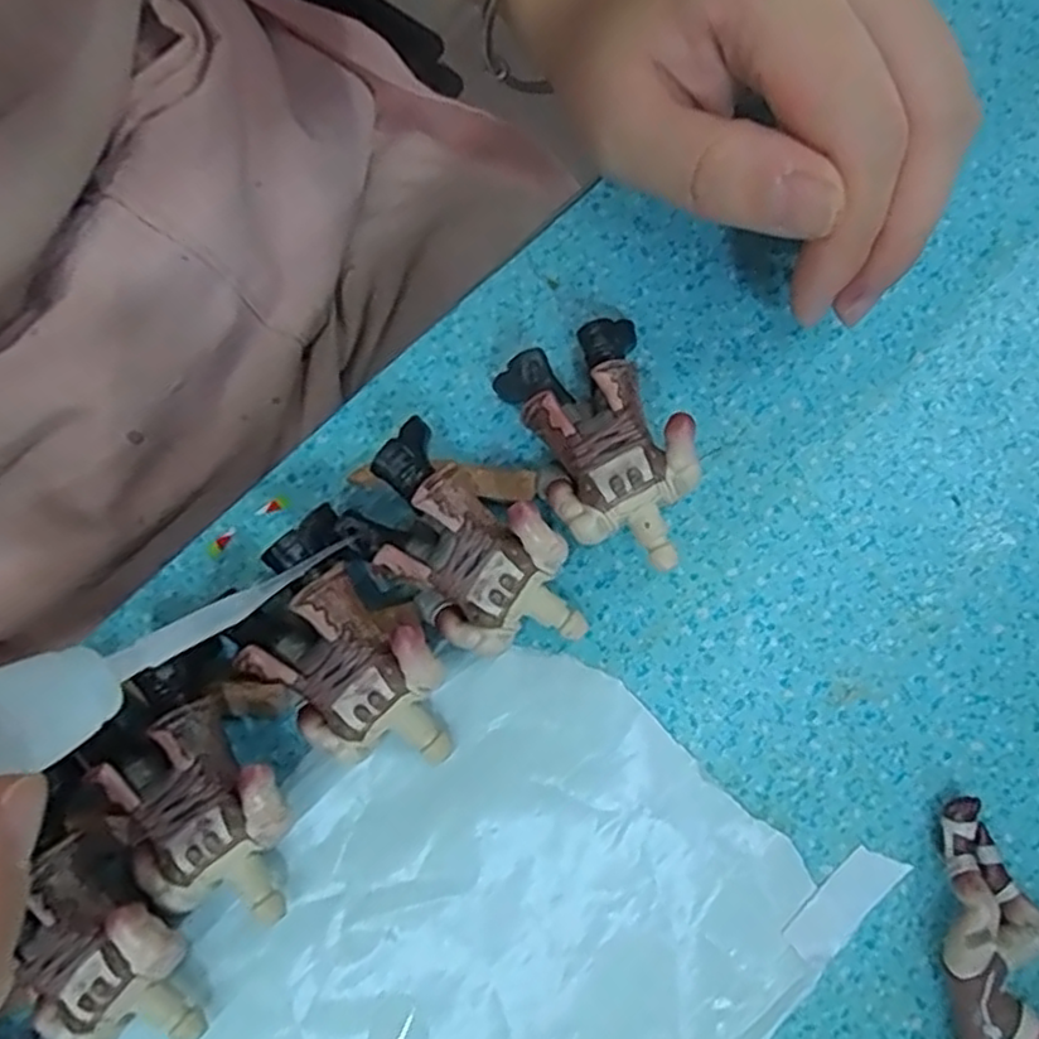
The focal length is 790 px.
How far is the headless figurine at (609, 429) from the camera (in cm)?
19.0
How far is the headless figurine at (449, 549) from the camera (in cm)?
18.4
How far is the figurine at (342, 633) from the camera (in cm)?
17.6
